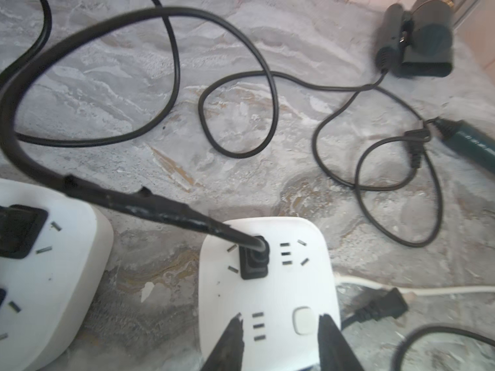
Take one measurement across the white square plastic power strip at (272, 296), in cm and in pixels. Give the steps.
Physical size: about 9.5 cm
Opposite edges: (199, 305), (335, 290)
Size in the image = sqrt((335 - 199)^2 + (305 - 290)^2) = 137 px
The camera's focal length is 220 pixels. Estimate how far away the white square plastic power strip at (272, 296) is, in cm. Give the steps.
Distance = focal length * physical size / size in the image = 220 * 9.5 / 137 = 15.3 cm
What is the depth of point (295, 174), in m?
0.23
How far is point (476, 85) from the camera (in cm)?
40.2
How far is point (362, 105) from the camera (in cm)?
29.2
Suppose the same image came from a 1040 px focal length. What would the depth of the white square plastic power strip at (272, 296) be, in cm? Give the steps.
Distance = focal length * physical size / size in the image = 1040 * 9.5 / 137 = 72.1 cm
